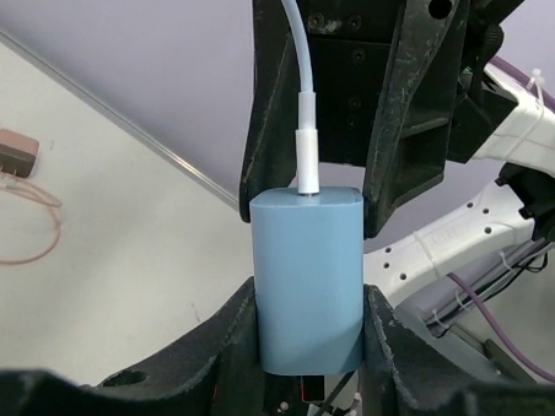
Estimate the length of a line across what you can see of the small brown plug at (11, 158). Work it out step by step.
Real size: about 4.6 cm
Opposite edges: (7, 172), (20, 134)
Size in pixels = sqrt((20 - 7)^2 + (172 - 134)^2) = 40 px
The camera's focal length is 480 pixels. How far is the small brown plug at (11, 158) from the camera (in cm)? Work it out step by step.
Depth = focal length * real size / size in pixels = 480 * 4.6 / 40 = 55.2 cm
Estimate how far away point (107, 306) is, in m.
0.49
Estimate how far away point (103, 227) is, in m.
0.56
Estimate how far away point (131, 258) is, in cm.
55.4
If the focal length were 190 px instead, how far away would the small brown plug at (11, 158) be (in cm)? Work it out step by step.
Depth = focal length * real size / size in pixels = 190 * 4.6 / 40 = 21.8 cm
